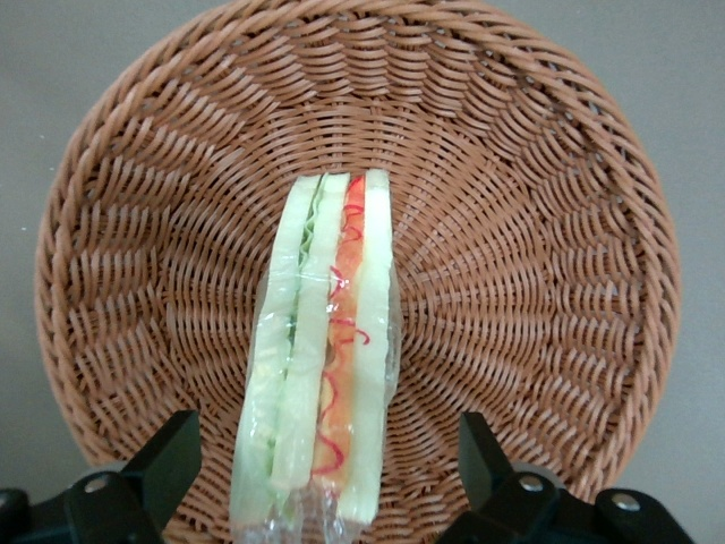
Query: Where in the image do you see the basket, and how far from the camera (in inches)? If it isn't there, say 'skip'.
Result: [544, 227], 9.2 inches
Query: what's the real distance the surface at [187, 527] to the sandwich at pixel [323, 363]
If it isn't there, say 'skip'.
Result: 5.6 inches
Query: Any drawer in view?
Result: no
